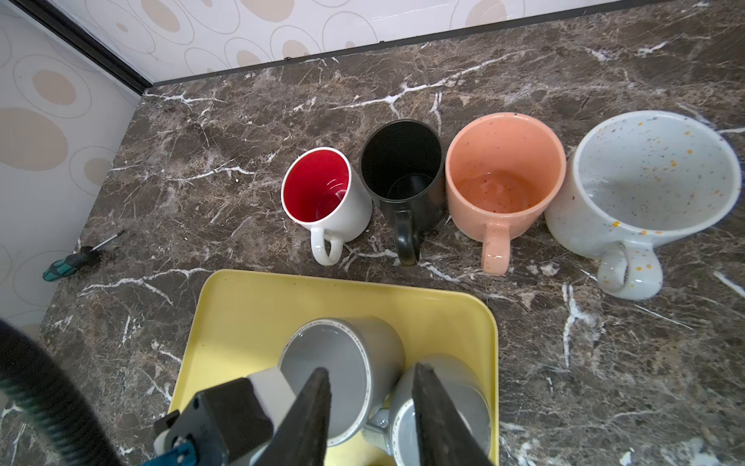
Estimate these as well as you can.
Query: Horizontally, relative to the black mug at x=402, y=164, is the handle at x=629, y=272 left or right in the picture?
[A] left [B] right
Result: B
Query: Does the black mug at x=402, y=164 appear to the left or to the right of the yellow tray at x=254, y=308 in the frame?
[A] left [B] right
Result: B
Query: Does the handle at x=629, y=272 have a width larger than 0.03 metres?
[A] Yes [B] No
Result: A
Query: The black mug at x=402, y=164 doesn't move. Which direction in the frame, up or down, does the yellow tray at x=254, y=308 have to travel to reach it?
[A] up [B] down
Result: A
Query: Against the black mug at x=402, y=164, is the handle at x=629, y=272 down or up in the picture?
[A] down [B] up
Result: A
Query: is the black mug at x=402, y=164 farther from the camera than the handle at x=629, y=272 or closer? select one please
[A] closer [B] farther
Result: B
